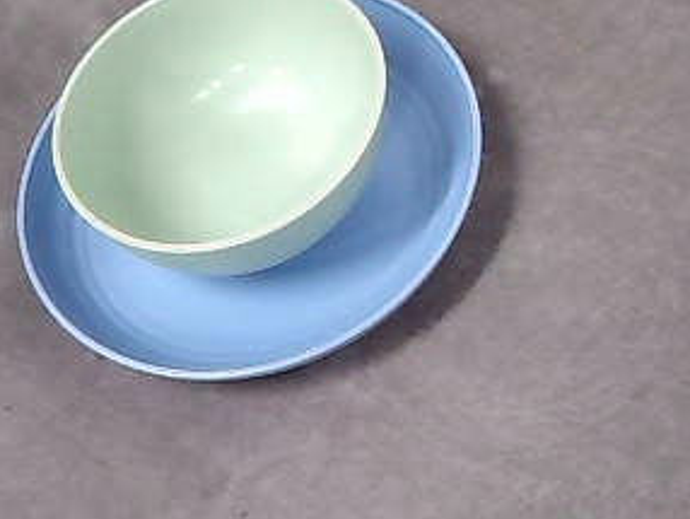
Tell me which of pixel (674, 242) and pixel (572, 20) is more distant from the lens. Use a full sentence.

As for pixel (674, 242) and pixel (572, 20), the farther away is pixel (572, 20).

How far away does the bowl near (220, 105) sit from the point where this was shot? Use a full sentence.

The camera is separated from the bowl near (220, 105) by 48.3 cm.

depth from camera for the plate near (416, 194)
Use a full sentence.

The photo places the plate near (416, 194) at a depth of 45.3 cm.

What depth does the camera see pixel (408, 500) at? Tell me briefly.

The distance between the lens and pixel (408, 500) is 38.8 cm.

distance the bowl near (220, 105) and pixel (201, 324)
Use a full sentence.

Pixel (201, 324) lies at a distance from the bowl near (220, 105) of about 10.3 cm.

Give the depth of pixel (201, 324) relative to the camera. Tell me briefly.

Pixel (201, 324) appears at a camera distance of 44.0 cm.

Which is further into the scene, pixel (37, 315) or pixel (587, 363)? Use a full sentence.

Of the two, pixel (37, 315) and pixel (587, 363), the farther is pixel (37, 315).

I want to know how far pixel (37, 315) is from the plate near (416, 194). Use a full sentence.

Taking depth into account, pixel (37, 315) and the plate near (416, 194) are 17.0 cm apart.

